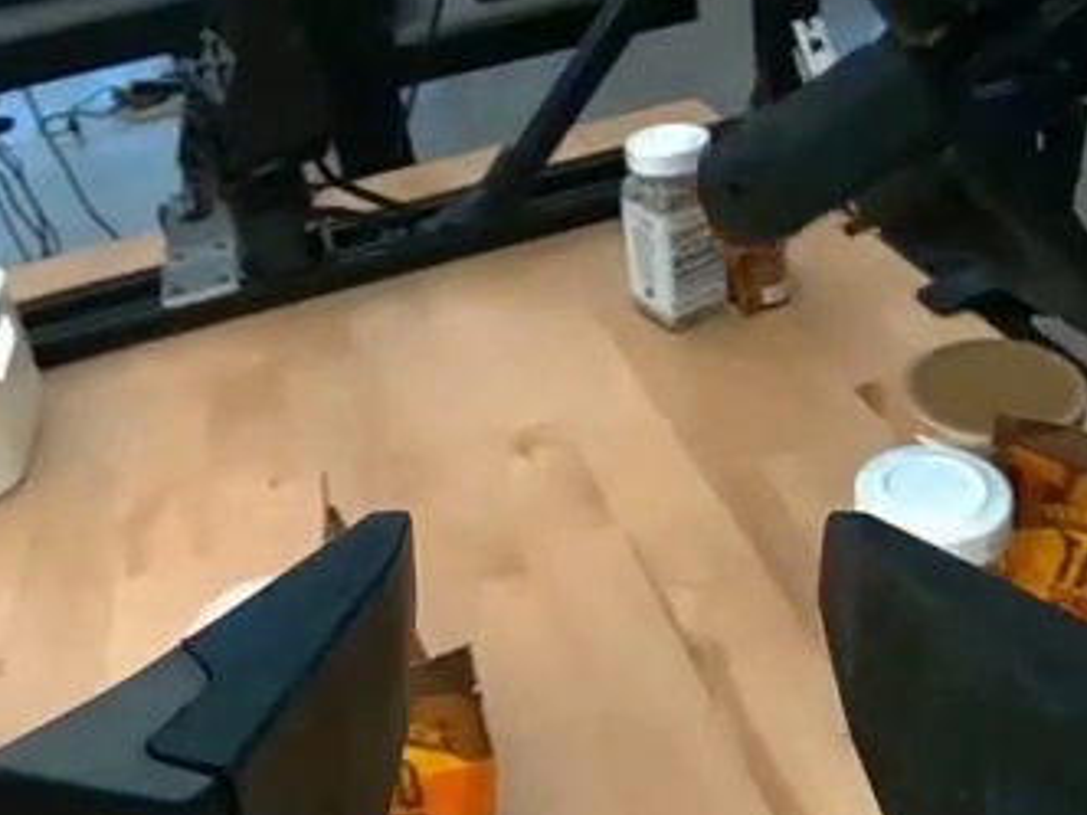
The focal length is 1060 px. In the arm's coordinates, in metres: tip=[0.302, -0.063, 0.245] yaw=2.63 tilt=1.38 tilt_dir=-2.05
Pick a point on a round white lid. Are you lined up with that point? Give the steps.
Round white lid: at (931, 489)
Spot straight below the gripper: below the image
Offset right in the image ≈ 0.091 m
Offset up in the image ≈ 0.173 m
Image right, in the arm's axes = (cos(yaw), sin(yaw)) = (cos(2.63), sin(2.63)) = (-0.872, 0.490)
Image up, in the arm's axes = (-sin(yaw), cos(yaw)) = (-0.490, -0.872)
Move = offset right * image right + offset up * image up = 0.091 * (-0.872, 0.490) + 0.173 * (-0.490, -0.872) = (-0.164, -0.106) m
Goal = tip + move = (0.302, -0.063) + (-0.164, -0.106) = (0.138, -0.169) m
Distance to move = sqrt((-0.164)^2 + (-0.106)^2) = 0.195 m
Lined up (within 0.02 m)? 0.195 >= 0.02, so no
